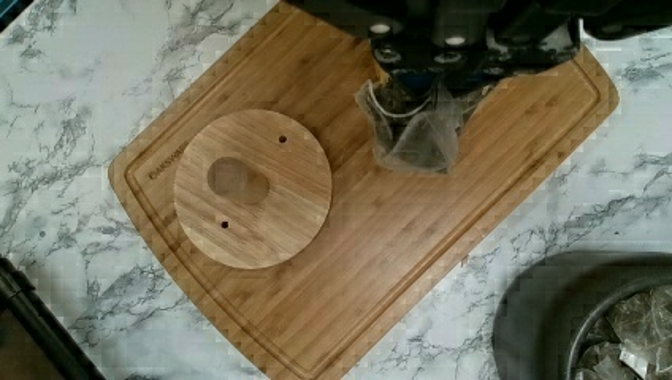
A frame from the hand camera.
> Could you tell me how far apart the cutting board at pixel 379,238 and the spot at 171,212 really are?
approx. 0.198 meters
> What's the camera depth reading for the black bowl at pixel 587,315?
approx. 0.300 meters
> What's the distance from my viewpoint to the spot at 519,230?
approx. 0.445 meters
